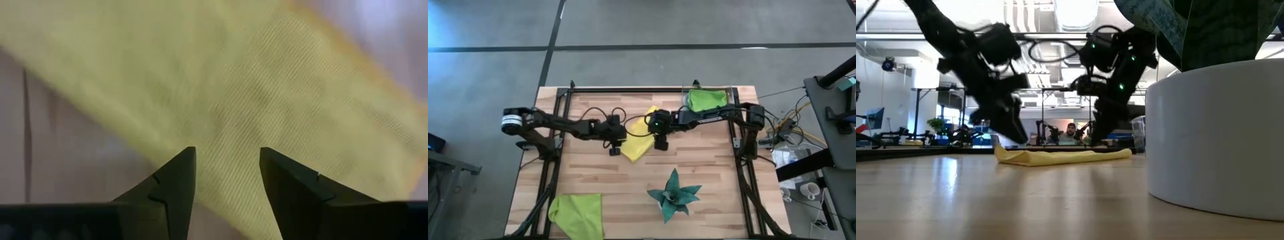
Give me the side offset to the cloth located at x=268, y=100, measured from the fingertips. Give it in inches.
right: 1.1
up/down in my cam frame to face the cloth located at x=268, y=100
up
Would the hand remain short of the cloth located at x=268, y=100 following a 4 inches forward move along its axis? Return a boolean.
False
